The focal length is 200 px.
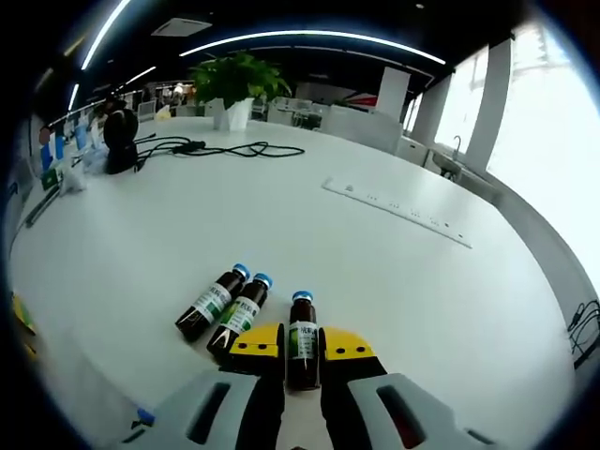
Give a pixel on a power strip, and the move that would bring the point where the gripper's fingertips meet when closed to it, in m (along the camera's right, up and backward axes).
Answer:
[398, 213], offset (0.140, 0.086, -0.181)

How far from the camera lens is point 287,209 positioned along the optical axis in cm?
25.2

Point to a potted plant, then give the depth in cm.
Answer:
(234, 89), 49.5 cm

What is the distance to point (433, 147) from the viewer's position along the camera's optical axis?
3250mm

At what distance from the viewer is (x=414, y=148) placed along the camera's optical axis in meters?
2.319

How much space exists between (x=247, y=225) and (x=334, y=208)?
125mm

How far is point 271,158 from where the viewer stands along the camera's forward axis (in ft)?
1.356

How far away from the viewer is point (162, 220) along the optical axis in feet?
0.620

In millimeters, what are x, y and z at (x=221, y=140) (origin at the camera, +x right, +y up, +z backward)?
(-260, 273, -508)

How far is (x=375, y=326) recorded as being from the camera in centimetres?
13.9

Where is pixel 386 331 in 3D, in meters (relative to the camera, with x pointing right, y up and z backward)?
(0.063, -0.080, -0.136)

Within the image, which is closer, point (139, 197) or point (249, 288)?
point (249, 288)

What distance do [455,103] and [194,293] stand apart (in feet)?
14.394

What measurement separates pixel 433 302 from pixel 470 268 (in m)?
0.129

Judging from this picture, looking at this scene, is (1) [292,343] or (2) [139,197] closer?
(1) [292,343]

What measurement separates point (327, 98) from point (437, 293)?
238.12 inches

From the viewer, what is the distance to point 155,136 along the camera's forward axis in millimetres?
532

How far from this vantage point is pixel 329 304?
5.96 inches

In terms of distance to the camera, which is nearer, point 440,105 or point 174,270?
point 174,270

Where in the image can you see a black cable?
[225, 148]
